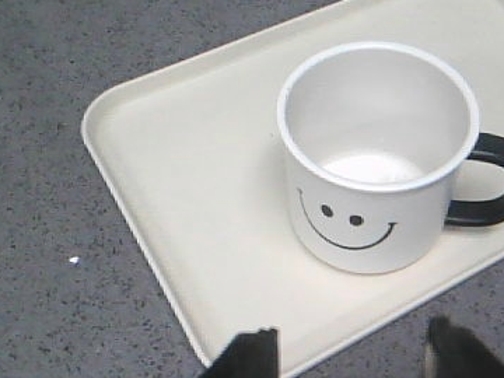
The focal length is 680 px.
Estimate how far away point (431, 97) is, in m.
0.351
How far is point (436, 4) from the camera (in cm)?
49.4
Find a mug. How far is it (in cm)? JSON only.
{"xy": [380, 122], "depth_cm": 38.1}
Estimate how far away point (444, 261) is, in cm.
37.4
